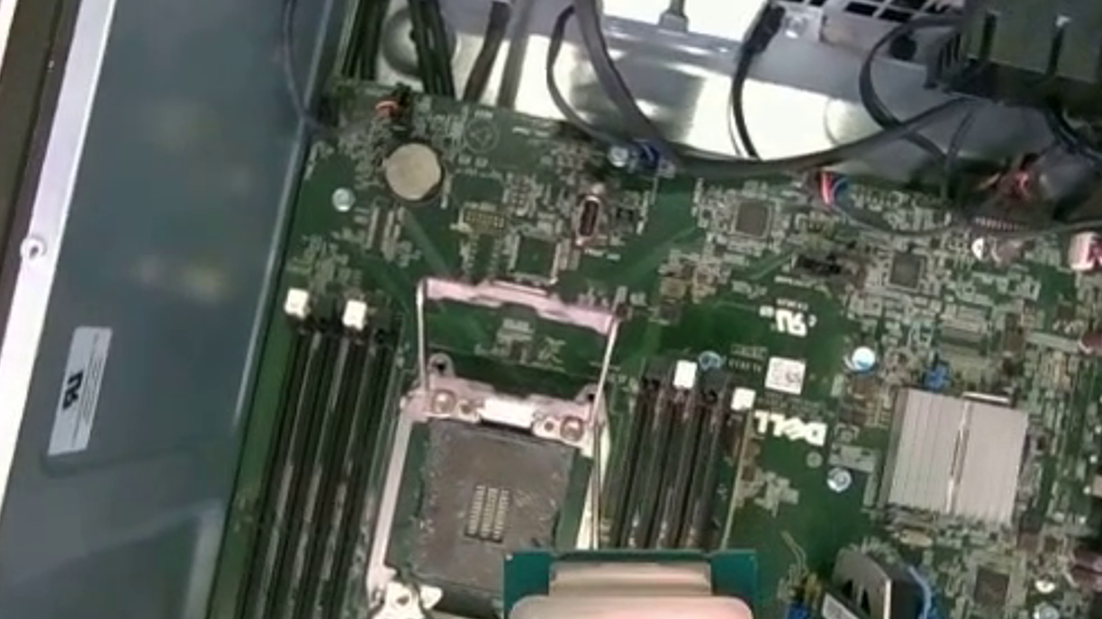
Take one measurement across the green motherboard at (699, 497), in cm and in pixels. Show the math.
True size ≈ 30.5 cm
Edges: (252, 410), (1087, 573)
Apparent size = √((1087 − 252)² + (573 − 410)²) = 851 px
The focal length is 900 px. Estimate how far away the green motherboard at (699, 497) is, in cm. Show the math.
Depth = focal length × true size / apparent size = 900 × 30.5 / 851 = 32.3 cm
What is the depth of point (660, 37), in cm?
25.2
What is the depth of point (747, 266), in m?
0.323
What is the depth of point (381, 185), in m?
0.323
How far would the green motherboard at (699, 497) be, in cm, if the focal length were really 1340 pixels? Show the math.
Depth = focal length × true size / apparent size = 1340 × 30.5 / 851 = 48.0 cm
